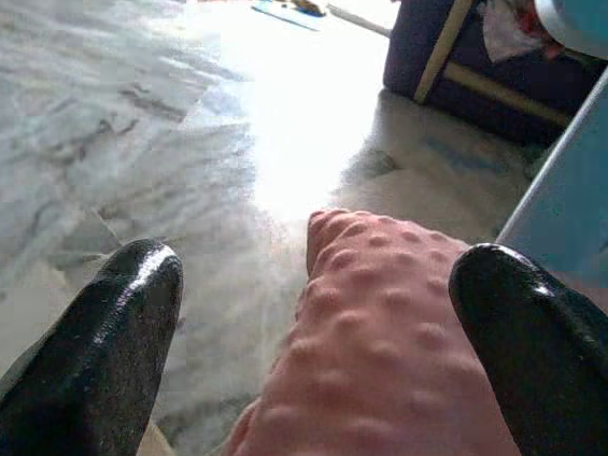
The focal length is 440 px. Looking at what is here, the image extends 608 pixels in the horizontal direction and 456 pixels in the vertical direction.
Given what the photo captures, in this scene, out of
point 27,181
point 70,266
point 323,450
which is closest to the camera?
point 323,450

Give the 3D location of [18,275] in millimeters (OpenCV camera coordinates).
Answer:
(-387, 65, 587)

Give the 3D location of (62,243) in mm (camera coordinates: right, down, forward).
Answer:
(-365, 24, 660)

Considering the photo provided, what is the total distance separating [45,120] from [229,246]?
0.503m

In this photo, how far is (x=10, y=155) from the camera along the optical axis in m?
0.797

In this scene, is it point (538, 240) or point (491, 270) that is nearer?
point (491, 270)

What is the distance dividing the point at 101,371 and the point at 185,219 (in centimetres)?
75.4

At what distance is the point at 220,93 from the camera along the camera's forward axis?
1.288m

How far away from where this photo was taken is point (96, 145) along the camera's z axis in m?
0.892

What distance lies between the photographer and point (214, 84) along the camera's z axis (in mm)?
1327

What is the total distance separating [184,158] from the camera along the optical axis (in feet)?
3.118

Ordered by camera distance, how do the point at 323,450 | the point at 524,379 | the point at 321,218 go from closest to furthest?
the point at 524,379, the point at 323,450, the point at 321,218

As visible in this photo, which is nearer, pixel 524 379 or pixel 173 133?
pixel 524 379

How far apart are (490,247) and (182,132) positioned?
1.021 meters

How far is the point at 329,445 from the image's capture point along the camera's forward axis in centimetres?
11.9

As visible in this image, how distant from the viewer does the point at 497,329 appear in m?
0.087

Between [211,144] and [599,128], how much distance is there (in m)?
0.886

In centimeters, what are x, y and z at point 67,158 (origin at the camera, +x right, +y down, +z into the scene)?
(-45.2, -13.3, 83.4)

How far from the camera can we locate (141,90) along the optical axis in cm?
115.0

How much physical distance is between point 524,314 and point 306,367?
0.276 feet

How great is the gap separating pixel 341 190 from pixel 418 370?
2.983ft

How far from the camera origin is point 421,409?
0.126 metres

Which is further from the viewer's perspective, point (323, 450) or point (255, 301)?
point (255, 301)
